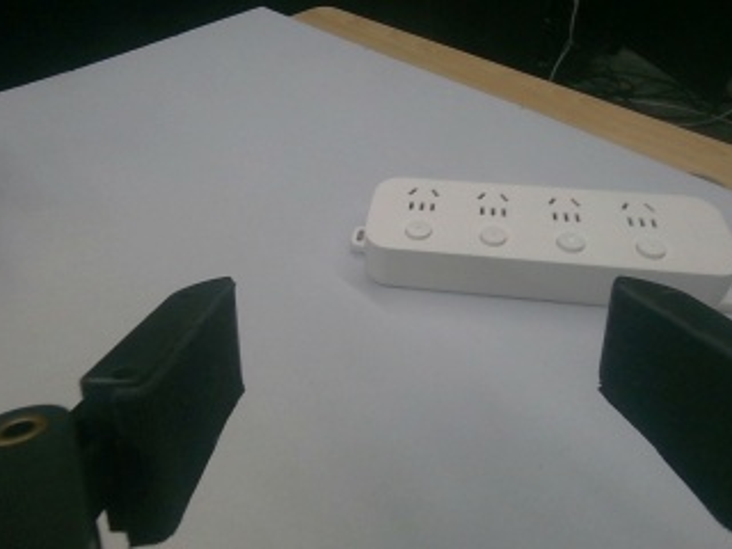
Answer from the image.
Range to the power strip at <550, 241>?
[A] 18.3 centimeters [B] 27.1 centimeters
[B] 27.1 centimeters
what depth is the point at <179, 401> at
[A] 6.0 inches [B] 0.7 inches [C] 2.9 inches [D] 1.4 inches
[C] 2.9 inches
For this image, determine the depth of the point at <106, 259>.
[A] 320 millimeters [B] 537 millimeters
[A] 320 millimeters
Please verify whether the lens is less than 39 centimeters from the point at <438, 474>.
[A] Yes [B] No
[A] Yes
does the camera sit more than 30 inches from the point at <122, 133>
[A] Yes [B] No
[B] No
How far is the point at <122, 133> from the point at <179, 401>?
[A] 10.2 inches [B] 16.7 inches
[B] 16.7 inches
